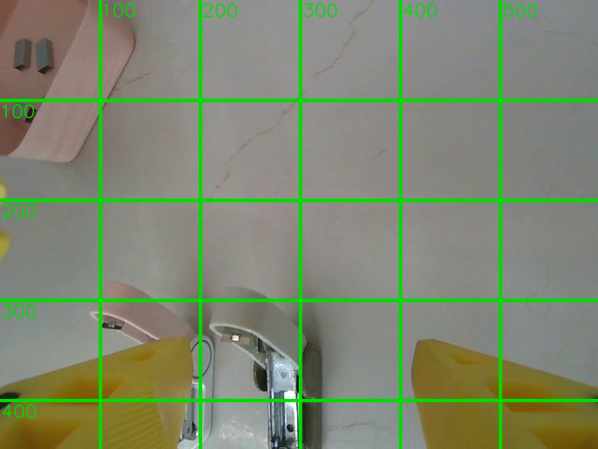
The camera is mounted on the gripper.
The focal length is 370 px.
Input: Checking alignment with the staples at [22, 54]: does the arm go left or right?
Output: Easy: left.
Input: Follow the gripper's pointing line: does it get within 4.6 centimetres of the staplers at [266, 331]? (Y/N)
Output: Y.
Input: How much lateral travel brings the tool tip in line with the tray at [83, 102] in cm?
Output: Looks like 16.6 centimetres to the left.
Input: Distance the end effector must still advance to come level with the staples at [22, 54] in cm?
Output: Looks like 27.9 centimetres.
